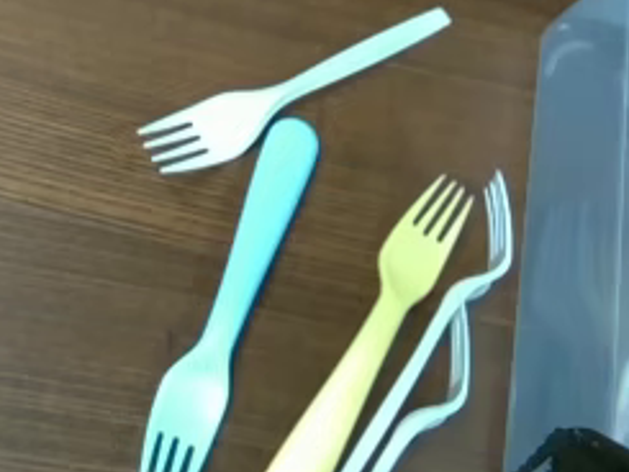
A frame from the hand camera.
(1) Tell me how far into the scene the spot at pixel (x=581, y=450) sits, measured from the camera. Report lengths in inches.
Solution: 3.8
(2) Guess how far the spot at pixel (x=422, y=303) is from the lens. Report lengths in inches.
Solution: 13.8
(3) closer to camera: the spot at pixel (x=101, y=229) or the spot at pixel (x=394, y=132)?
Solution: spot at pixel (x=101, y=229)
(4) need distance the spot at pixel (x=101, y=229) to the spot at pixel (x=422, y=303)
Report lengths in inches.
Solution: 5.2
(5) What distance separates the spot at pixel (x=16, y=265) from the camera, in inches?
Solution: 11.6
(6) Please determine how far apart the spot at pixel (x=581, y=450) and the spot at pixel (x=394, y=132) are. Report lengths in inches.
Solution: 11.0
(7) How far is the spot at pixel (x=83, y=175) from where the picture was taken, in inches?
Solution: 12.3
